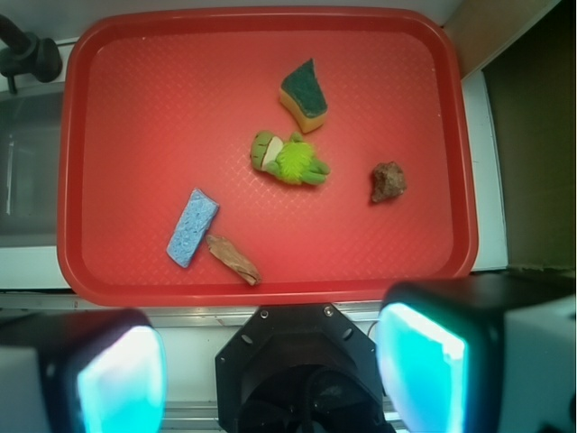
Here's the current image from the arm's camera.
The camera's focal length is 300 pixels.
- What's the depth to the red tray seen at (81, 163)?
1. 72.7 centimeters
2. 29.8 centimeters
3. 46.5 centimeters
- 2. 29.8 centimeters
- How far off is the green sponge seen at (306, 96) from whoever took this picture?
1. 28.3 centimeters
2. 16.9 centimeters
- 1. 28.3 centimeters
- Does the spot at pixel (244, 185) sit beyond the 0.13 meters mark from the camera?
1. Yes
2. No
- 1. Yes
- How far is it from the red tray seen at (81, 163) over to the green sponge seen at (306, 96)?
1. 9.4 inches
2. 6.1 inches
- 1. 9.4 inches
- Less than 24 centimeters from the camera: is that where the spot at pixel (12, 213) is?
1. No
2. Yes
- 1. No
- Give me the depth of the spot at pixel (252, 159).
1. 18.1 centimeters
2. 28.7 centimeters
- 2. 28.7 centimeters
